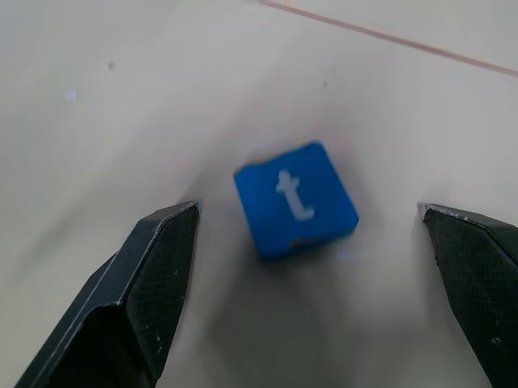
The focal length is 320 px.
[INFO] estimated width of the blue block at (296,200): 3.0 cm
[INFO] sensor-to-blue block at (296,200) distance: 9.4 cm
